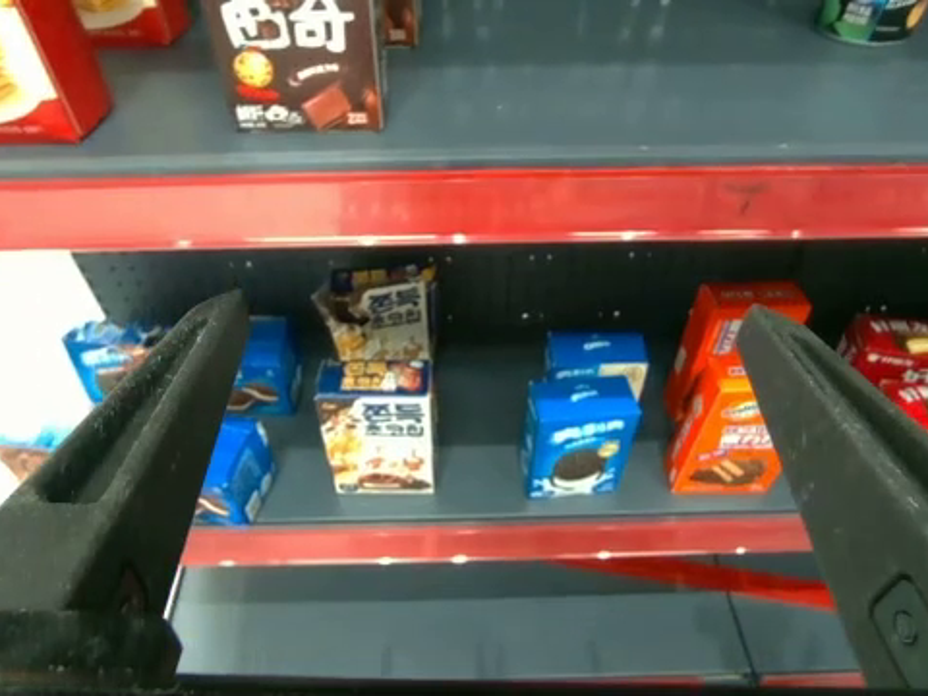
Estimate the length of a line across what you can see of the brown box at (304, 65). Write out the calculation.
True span ≈ 8.9 cm
Opposite edges: (219, 65), (381, 65)
Span in pixels = 381 − 219 = 162 px
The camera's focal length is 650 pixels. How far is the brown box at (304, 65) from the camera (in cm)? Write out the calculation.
Distance = focal length × true span ÷ span in pixels = 650 × 8.9 ÷ 162 = 35.7 cm
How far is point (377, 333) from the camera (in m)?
0.722
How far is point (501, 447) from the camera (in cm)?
72.9
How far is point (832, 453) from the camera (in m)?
0.096
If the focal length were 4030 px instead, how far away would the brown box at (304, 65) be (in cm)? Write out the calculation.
Distance = focal length × true span ÷ span in pixels = 4030 × 8.9 ÷ 162 = 221.4 cm
